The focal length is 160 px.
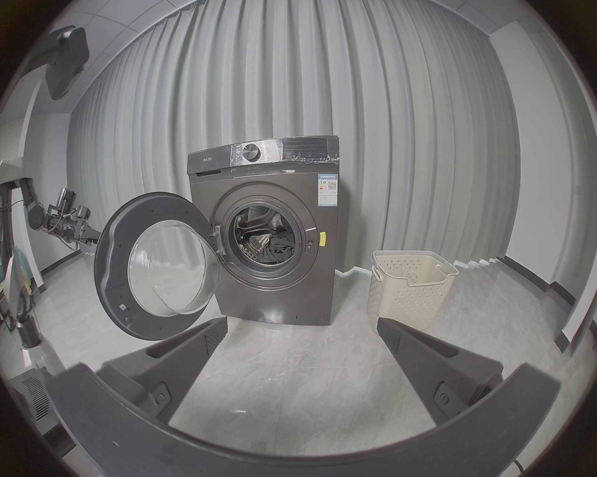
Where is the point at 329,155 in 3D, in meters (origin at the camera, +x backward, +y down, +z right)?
(-0.478, -0.267, 0.098)

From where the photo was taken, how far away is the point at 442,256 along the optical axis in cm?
112.4

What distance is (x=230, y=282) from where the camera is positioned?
0.706 metres

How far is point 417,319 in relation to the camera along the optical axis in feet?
1.981

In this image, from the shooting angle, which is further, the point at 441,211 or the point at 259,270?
the point at 441,211

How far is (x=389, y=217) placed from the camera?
1089mm

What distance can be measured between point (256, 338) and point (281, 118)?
1.277m

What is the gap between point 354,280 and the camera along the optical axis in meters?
1.132

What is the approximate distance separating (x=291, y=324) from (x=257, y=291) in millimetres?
248

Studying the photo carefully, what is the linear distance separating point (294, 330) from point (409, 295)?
558 millimetres

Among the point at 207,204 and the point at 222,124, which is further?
the point at 222,124

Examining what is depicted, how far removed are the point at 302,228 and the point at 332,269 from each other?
201 mm

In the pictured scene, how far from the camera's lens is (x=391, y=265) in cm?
78.0

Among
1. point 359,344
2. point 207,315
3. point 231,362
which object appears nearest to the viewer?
point 231,362

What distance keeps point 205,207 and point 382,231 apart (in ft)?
3.693

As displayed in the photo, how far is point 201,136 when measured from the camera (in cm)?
95.9

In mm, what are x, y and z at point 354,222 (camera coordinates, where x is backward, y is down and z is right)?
(-1101, -113, 393)

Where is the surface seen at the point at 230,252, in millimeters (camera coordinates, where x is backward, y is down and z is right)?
(-655, 61, -290)

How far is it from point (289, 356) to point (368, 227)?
971 millimetres

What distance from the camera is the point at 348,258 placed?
118.1cm

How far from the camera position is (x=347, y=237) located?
1.112m

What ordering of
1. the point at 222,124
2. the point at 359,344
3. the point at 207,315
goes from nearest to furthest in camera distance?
the point at 359,344, the point at 207,315, the point at 222,124

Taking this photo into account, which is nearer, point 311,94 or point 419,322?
point 419,322
